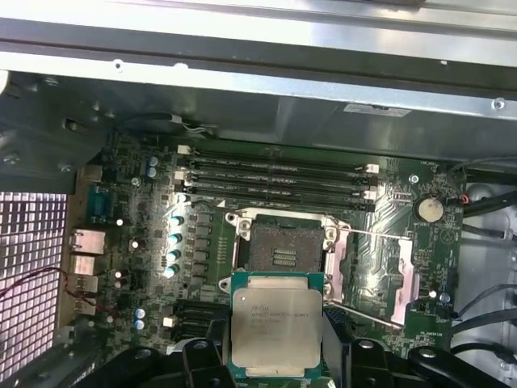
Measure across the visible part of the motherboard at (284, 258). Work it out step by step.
Physical span ≈ 28.5 cm
Endpoints: (105, 244), (456, 272)
Span in pixels = √((456 - 105)² + (272 - 244)²) = 352 px
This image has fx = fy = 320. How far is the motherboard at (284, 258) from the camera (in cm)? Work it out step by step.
Distance = focal length · physical span / span in pixels = 320 · 28.5 / 352 = 25.9 cm
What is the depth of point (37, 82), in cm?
14.0
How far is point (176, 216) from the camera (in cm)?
26.6
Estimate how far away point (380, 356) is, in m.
0.102
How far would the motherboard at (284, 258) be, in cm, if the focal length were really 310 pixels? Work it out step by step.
Distance = focal length · physical span / span in pixels = 310 · 28.5 / 352 = 25.1 cm
